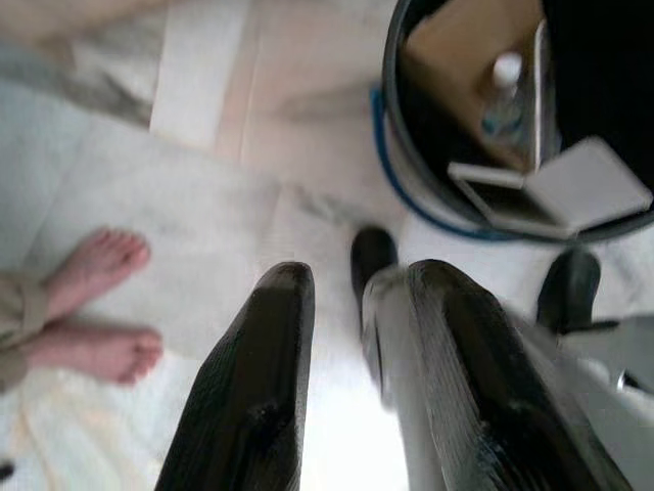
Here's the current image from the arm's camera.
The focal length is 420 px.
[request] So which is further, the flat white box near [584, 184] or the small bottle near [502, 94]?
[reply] The small bottle
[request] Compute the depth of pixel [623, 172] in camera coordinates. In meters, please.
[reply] ~0.279 m
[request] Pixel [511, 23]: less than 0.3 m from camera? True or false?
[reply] False
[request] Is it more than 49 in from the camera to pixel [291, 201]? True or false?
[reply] False
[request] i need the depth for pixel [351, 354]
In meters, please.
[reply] ~0.640 m
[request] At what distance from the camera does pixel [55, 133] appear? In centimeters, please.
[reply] ~68.3 cm
